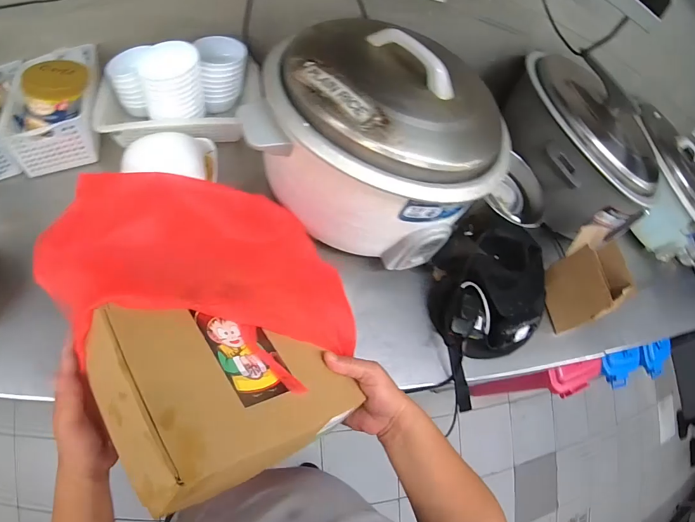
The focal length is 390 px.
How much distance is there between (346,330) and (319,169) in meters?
0.205

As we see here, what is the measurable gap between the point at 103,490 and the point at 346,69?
57.0 centimetres

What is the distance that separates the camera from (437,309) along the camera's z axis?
67.4cm

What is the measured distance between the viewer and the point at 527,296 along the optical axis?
668 millimetres

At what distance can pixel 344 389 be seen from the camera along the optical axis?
1.378 ft

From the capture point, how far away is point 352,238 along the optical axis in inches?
24.37

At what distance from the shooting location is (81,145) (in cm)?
58.4

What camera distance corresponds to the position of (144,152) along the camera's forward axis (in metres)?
0.591

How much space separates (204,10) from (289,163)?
0.456 metres

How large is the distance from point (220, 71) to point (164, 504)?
0.688m

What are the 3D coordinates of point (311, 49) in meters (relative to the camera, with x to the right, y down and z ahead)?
(-0.034, -0.305, 0.506)

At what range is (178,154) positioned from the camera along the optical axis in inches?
23.98

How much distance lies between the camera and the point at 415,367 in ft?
2.090

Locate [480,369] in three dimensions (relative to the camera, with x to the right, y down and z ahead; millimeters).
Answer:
(263, 196, 699)

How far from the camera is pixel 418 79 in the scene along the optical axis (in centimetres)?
50.3

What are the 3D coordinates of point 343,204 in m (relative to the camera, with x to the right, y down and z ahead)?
(-0.004, -0.077, 0.542)
